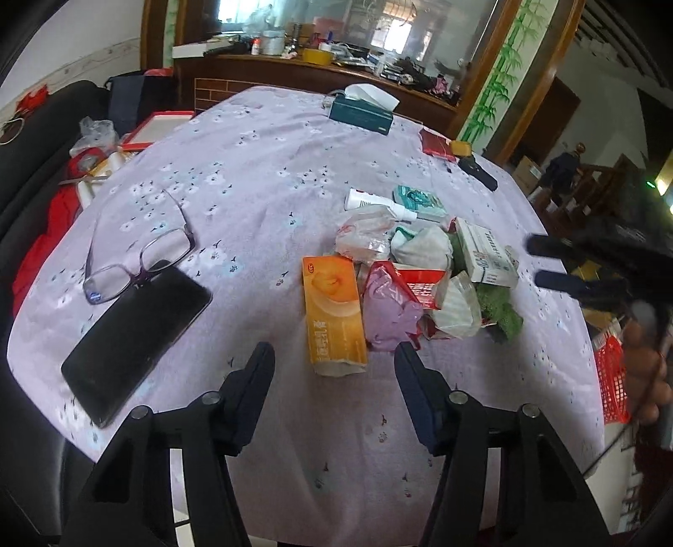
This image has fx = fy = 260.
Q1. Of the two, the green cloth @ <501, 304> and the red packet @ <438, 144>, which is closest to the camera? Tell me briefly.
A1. The green cloth is in front.

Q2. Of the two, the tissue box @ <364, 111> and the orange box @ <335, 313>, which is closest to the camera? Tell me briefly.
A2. The orange box is in front.

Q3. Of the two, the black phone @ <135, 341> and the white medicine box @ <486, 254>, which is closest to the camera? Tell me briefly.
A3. The black phone is in front.

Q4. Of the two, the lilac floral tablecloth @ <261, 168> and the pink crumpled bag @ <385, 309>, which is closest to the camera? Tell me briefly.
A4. The pink crumpled bag is in front.

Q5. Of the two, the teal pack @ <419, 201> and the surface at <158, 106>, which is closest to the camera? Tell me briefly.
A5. The teal pack @ <419, 201> is in front.

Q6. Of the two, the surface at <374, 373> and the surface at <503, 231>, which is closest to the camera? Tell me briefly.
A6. The surface at <374, 373> is in front.

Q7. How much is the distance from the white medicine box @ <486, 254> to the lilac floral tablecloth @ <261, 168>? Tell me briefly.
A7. I'd say 12.5 inches.

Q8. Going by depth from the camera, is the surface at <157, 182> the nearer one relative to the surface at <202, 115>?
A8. Yes

